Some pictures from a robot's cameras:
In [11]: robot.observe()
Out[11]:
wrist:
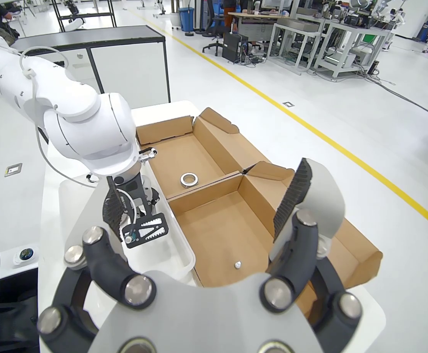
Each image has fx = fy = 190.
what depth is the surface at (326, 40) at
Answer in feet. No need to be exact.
roughly 10 ft
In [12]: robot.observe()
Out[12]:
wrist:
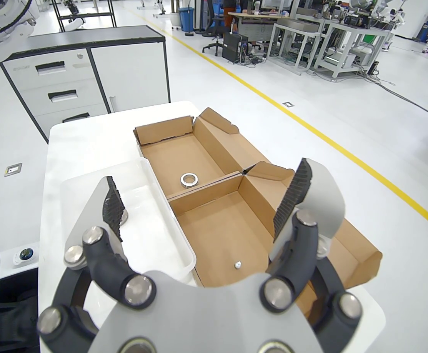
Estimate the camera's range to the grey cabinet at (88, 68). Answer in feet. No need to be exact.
roughly 3 ft
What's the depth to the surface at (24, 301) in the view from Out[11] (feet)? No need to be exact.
roughly 2 ft
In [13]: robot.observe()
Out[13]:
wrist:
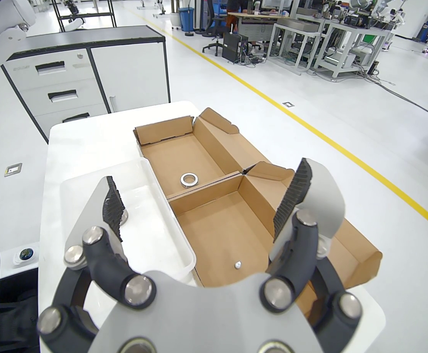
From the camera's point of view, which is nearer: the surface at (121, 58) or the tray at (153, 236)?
the tray at (153, 236)
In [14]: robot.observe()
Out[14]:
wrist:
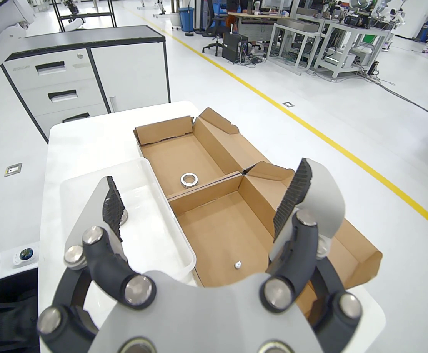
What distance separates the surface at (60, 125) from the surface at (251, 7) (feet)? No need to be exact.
roughly 14 ft
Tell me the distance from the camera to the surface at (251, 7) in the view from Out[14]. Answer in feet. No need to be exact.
roughly 11 ft
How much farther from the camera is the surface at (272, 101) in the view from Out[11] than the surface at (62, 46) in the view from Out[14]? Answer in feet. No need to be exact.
5 ft
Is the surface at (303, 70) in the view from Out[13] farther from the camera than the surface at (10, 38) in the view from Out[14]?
yes
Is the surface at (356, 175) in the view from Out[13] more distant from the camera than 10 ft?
no
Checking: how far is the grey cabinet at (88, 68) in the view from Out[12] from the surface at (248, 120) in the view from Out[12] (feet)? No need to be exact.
roughly 5 ft
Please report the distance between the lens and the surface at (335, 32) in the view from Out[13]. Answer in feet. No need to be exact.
roughly 10 ft
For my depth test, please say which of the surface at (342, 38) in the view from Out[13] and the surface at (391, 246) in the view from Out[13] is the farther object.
the surface at (342, 38) in the view from Out[13]
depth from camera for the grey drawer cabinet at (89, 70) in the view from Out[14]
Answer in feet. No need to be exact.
roughly 3 ft
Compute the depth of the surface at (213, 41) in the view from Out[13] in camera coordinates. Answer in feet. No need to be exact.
roughly 14 ft
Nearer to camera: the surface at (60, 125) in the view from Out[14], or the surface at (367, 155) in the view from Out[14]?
the surface at (60, 125) in the view from Out[14]
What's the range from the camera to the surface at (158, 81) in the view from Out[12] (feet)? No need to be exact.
roughly 3 ft
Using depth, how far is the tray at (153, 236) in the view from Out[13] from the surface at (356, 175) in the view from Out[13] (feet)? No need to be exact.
roughly 6 ft
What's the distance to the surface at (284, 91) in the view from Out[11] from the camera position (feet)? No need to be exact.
roughly 9 ft
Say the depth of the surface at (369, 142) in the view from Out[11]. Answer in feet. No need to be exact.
roughly 6 ft
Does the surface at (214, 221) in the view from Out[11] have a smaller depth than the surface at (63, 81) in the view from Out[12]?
yes
